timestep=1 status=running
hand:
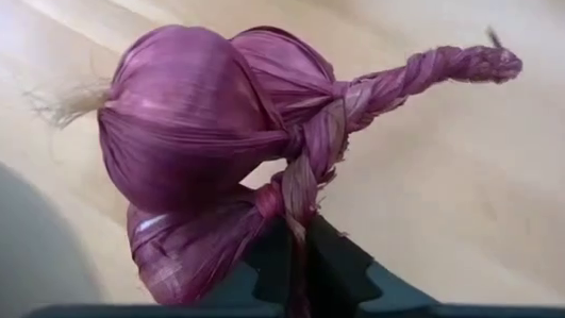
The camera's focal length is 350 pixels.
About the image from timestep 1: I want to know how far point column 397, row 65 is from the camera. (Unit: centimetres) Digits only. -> 22.6
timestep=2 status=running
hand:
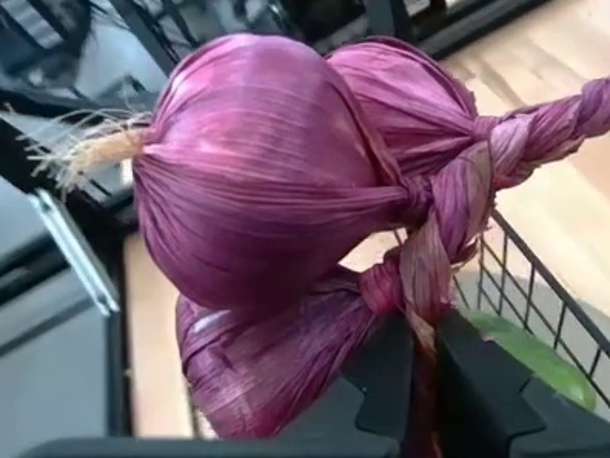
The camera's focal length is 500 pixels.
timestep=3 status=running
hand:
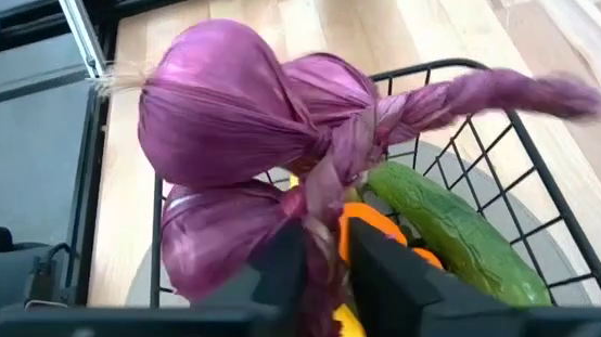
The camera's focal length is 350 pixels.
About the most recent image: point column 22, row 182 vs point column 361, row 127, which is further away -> point column 22, row 182
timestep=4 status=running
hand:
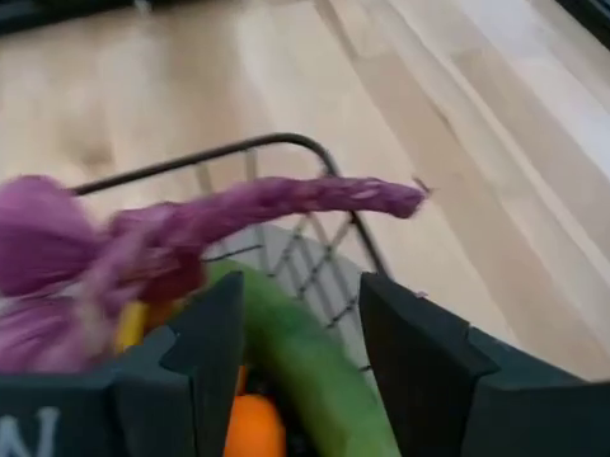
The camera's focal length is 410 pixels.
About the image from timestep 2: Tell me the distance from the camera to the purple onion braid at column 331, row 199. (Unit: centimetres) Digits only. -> 9.6
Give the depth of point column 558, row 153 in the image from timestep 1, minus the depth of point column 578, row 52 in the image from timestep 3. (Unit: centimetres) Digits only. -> -16.7
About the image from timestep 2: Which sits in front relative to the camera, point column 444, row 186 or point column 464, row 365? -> point column 464, row 365
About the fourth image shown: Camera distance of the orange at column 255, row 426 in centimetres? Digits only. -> 16.6
